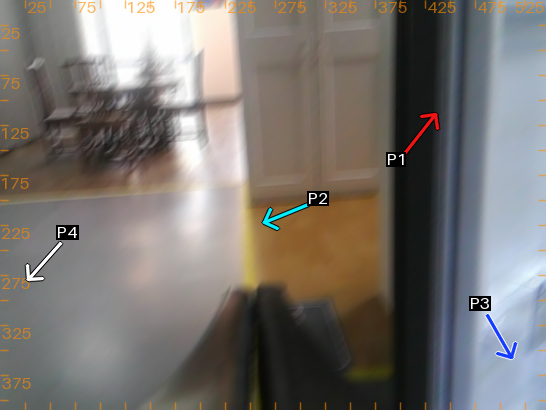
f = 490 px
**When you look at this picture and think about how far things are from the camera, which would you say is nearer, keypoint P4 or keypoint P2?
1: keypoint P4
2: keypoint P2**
1

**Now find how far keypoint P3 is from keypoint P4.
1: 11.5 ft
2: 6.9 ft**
2

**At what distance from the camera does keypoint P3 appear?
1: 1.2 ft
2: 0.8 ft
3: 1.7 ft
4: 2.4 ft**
4

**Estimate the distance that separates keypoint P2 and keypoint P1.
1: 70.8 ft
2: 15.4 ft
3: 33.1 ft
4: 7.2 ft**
4

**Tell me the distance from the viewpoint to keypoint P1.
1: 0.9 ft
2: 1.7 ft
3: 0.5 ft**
2

